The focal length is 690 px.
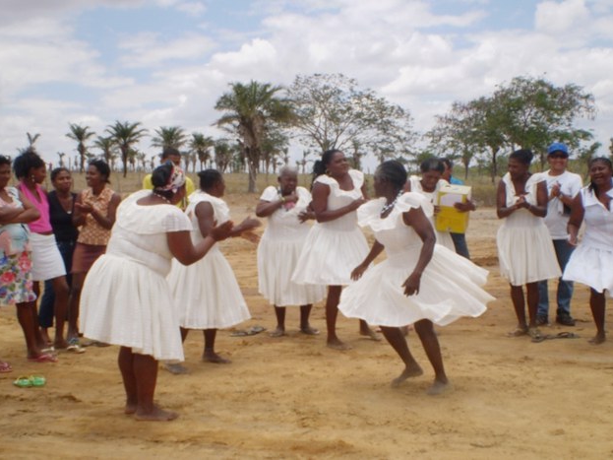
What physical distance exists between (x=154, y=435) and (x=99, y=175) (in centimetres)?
337

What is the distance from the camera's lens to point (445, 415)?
4.84m

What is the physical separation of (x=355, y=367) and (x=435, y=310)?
1.43 metres

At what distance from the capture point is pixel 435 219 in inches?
308

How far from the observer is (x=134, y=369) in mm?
4742

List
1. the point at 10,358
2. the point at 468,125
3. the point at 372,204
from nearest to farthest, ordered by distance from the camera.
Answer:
the point at 372,204 → the point at 10,358 → the point at 468,125

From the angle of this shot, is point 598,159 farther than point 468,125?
No

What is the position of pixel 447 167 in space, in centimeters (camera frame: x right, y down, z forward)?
(169, -75, 834)

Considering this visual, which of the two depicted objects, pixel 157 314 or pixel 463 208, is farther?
pixel 463 208

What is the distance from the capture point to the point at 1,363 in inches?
245

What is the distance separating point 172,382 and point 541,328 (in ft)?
13.8

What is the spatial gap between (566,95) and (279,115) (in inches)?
690

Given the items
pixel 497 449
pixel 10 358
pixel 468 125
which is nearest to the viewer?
pixel 497 449

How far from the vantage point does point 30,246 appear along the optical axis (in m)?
6.45

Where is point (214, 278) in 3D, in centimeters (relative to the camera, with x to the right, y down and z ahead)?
(-83, 44, 633)

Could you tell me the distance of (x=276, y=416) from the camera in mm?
4857

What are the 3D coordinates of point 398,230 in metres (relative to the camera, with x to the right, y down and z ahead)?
(0.69, 0.01, 5.18)

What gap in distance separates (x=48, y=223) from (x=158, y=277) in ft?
8.82

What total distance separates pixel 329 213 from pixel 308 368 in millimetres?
1648

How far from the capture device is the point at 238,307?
6.38 meters

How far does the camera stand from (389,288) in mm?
5207

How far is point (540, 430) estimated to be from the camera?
4.45m

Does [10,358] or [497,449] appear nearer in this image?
[497,449]
